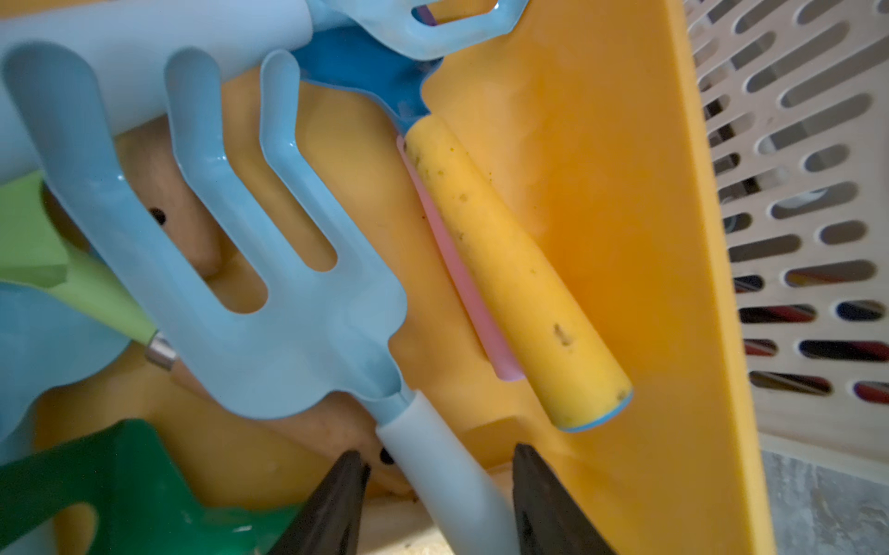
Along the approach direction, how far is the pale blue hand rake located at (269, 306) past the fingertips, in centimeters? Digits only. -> 1.7
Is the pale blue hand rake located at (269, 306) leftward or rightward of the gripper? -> left
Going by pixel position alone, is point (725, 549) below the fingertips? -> yes
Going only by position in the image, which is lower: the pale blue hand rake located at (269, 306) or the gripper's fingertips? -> the gripper's fingertips
